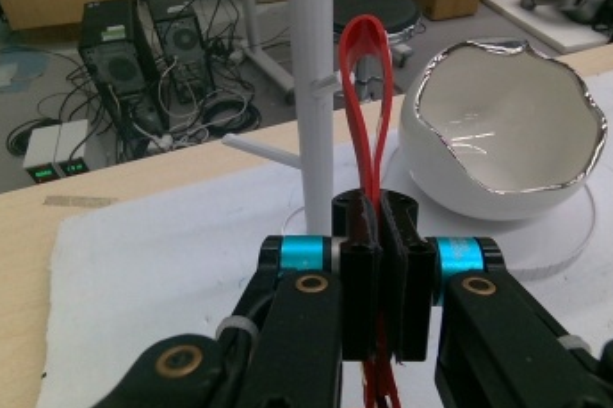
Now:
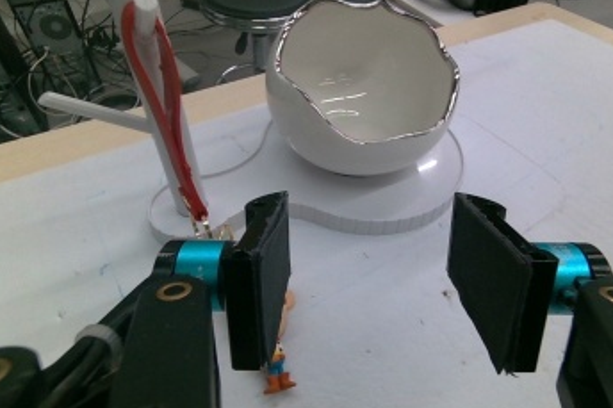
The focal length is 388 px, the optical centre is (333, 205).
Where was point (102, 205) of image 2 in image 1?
[240, 221]
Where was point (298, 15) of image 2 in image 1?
[439, 58]
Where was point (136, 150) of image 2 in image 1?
[269, 171]
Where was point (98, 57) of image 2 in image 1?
[214, 65]
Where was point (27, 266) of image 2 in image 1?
[181, 270]
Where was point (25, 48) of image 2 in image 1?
[158, 56]
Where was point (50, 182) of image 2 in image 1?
[198, 195]
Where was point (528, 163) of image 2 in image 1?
out of view
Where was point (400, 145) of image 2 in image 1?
[536, 197]
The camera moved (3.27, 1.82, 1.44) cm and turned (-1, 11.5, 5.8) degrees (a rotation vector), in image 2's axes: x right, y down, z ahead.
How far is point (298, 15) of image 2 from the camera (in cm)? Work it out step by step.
Same point in image 1: (439, 58)
Lens distortion: small
With the camera's turn undone = (439, 58) rotated by (1, -11.5, -5.8) degrees = (344, 49)
Disparity in x = 344 − 298 = 46 px
Pixels from centre = 344 − 333 = 11 px
Depth = (focal length × move right − pixels from centre × move ahead) / disparity = (388 × 3.27 − 11 × 1.44) / 46 = (1268.76 − 15.84) / 46 = 1252.92 / 46 = 27.2 cm
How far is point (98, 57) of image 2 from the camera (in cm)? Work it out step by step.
Same point in image 1: (214, 65)
Lens distortion: small
With the camera's turn undone = (214, 65) rotated by (1, -11.5, -5.8) degrees = (105, 62)
Disparity in x = 105 − 98 = 7 px, too small to triangulate
Depth by eye ≈ 170.4 cm
